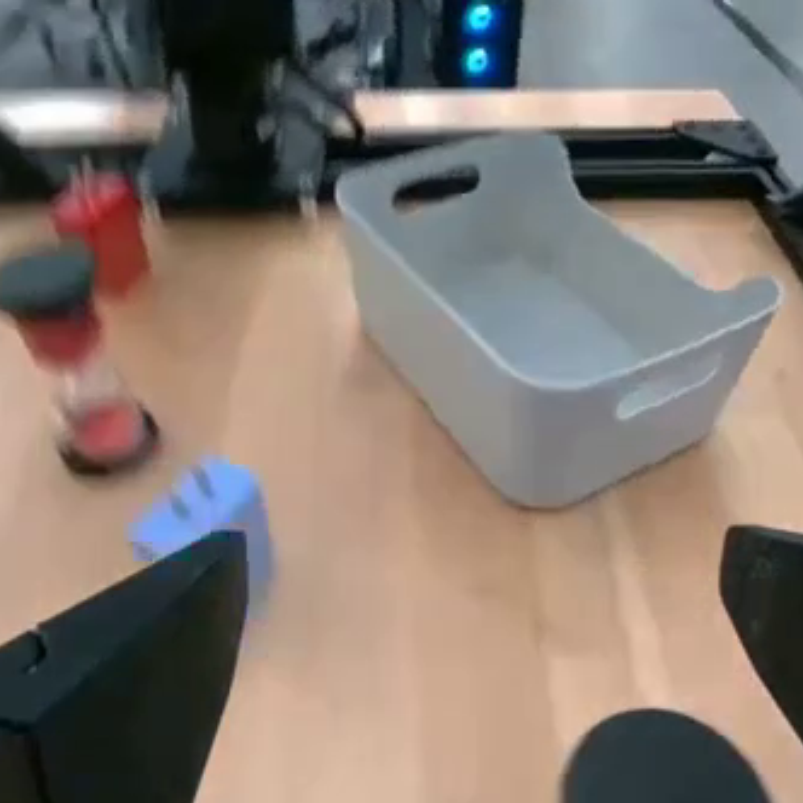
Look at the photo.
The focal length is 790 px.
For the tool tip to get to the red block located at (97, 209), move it 193 mm to the left, 18 mm up and 361 mm forward.
